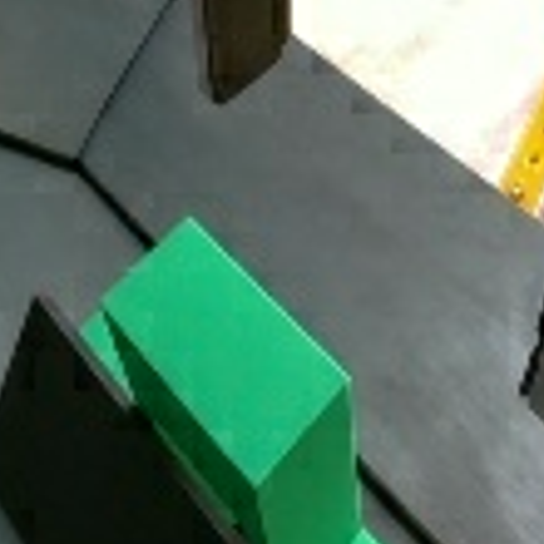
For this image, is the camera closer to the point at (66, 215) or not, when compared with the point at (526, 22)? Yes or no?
Yes
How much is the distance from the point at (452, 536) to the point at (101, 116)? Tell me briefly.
Roughly 37 centimetres in a straight line.
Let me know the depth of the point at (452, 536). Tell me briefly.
About 40 centimetres from the camera.
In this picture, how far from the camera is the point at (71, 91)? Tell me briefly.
60 centimetres from the camera.
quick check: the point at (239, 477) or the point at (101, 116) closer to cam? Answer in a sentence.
The nearer one is the point at (239, 477).
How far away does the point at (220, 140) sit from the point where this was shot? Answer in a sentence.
It's about 59 centimetres away.
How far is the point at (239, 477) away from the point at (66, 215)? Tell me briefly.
Just about 36 centimetres.
